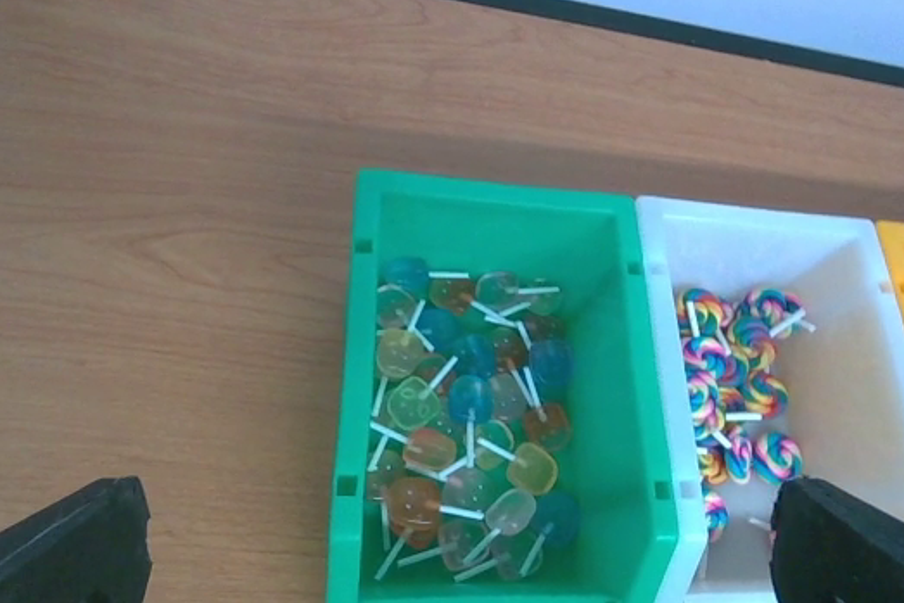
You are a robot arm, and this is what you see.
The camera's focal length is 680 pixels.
- how much to nudge the hand left or right for the green bin located at column 588, row 602
I need it in inches. Number only. Use signs: + is right.
= 1.9
- Which way, up or down in the wrist camera picture, should the jaws move so they point straight at the green bin located at column 588, row 602?
= down
- Estimate the left/right move needed to align the gripper with the white plastic bin located at column 861, row 420. I need it in inches. Number only. Positive means right.
= 7.1
- From the tips of the fingers, how far forward along the approach axis is the white plastic bin located at column 861, row 420, in inches? Number only.
= 6.9
